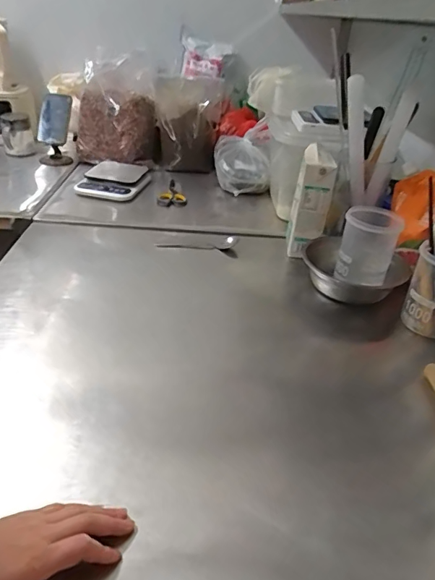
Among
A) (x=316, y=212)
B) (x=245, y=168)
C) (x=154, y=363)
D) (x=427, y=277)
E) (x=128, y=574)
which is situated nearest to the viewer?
(x=128, y=574)

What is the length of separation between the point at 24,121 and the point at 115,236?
439mm

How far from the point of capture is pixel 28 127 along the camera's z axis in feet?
4.337

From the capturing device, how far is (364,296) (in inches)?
28.97

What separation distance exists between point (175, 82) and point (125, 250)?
19.34 inches

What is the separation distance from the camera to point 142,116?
122.5 centimetres

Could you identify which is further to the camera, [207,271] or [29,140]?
[29,140]

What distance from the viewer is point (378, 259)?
2.867ft

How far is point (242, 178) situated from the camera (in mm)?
1155

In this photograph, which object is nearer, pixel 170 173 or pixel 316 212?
pixel 316 212

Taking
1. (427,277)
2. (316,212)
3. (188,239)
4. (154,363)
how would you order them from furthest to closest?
(154,363) → (188,239) → (316,212) → (427,277)

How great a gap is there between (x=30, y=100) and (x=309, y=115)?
0.953 meters

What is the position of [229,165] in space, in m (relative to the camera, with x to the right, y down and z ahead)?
(0.031, -0.326, 1.162)

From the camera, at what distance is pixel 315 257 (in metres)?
0.842

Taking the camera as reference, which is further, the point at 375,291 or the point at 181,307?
the point at 181,307

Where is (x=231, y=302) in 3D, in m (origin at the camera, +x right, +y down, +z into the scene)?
(0.037, 0.033, 1.170)

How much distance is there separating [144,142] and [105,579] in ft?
3.806

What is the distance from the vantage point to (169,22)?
137.8cm

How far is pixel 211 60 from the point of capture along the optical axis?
4.431ft

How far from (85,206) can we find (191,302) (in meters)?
0.442

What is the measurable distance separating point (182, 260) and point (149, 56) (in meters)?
0.622

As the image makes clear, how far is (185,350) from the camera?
1.288m

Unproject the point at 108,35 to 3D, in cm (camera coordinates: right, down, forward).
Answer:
(-33.0, -77.1, 134.1)
